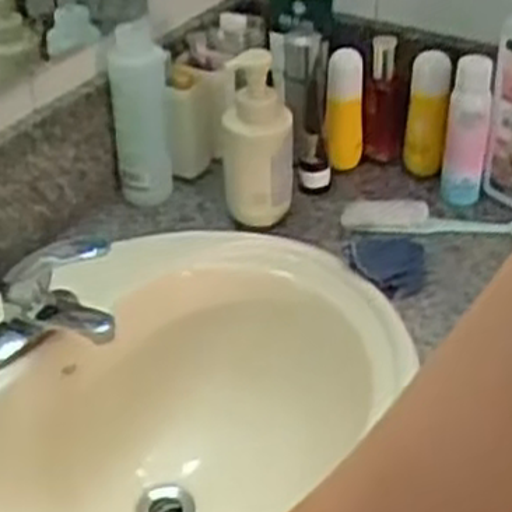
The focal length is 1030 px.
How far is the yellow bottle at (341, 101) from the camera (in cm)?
125.9
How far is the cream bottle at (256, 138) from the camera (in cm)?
113.7
